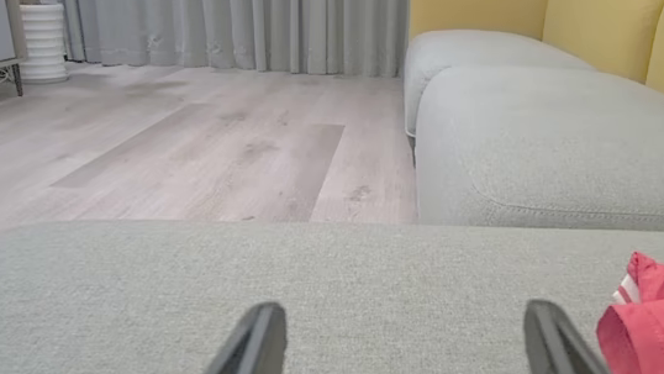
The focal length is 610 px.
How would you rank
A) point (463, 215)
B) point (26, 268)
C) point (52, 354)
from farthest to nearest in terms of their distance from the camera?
point (463, 215) → point (26, 268) → point (52, 354)

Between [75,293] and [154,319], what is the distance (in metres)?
0.068

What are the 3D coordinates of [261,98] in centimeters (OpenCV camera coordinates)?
(-32.2, -40.7, 295.7)

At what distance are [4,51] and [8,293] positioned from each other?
108.31 inches

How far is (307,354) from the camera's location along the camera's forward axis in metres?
0.290

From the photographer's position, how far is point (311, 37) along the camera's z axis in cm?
374.8

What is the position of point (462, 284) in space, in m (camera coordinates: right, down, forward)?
(0.079, 0.058, 0.355)

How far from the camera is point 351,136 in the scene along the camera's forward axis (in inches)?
90.16

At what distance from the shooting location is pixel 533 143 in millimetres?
784

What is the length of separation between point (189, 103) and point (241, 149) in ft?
2.668

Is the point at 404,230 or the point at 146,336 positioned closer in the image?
the point at 146,336

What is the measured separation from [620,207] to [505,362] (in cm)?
42.7

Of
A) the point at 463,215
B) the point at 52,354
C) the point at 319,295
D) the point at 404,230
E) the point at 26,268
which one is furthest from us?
the point at 463,215

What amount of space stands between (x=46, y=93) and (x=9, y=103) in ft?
0.836

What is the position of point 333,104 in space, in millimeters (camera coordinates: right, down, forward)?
(16, -375, 2880)

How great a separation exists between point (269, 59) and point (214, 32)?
1.158 ft

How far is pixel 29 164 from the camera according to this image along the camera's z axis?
1.916m

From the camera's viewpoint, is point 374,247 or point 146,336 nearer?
point 146,336

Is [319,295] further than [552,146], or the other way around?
[552,146]

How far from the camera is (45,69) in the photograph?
3185 millimetres

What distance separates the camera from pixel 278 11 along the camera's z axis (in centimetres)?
373.5

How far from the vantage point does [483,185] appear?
71.1 cm

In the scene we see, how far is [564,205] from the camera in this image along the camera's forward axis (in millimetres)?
638
